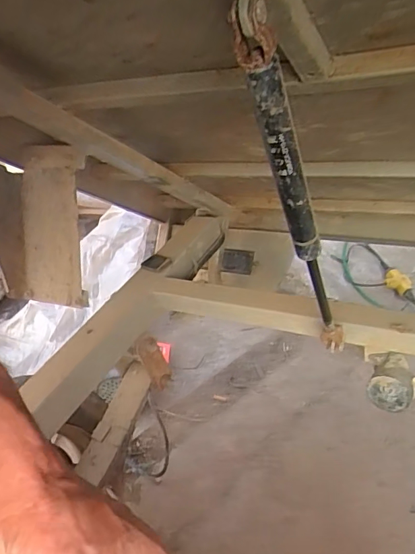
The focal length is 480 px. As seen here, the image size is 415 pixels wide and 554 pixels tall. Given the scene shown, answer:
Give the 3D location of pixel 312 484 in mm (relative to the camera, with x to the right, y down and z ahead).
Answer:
(220, 438, 1008)

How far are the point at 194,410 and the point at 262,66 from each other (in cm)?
99.0

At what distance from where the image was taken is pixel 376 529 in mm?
956

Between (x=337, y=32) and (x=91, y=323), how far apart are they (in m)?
0.453

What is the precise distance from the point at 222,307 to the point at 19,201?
1.143 feet

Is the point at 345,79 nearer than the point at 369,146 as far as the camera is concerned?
Yes

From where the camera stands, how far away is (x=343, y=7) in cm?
32.6

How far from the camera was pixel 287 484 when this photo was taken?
3.312 feet

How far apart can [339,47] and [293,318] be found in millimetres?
312

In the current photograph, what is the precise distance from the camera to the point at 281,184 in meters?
0.357

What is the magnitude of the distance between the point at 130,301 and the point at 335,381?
779 mm

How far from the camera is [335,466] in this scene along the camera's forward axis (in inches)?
41.28

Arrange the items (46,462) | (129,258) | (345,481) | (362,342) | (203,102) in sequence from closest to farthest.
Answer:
(46,462)
(203,102)
(362,342)
(345,481)
(129,258)

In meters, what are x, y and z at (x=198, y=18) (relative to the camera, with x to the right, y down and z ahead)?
(-0.007, -0.185, 0.349)

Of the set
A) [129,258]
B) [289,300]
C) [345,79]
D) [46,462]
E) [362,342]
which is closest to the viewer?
[46,462]

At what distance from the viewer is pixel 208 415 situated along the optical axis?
116.2 cm

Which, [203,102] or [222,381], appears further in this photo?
[222,381]

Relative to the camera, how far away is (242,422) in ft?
3.732

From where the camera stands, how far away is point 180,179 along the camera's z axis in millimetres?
744

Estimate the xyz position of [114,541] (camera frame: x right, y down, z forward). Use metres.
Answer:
(-0.047, 0.135, 0.241)

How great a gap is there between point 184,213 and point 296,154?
700 millimetres

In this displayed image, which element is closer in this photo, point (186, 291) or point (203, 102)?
point (203, 102)

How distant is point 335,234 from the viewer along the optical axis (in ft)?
2.982
